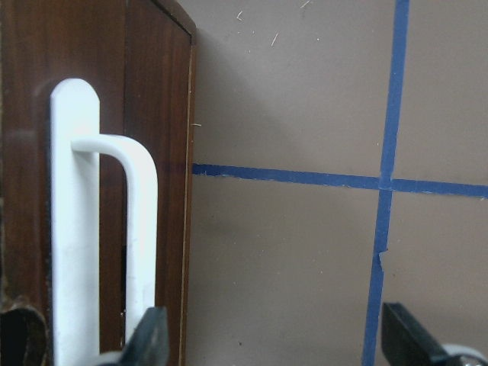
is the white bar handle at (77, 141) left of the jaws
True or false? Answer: True.
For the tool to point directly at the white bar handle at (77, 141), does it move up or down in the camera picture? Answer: Up.
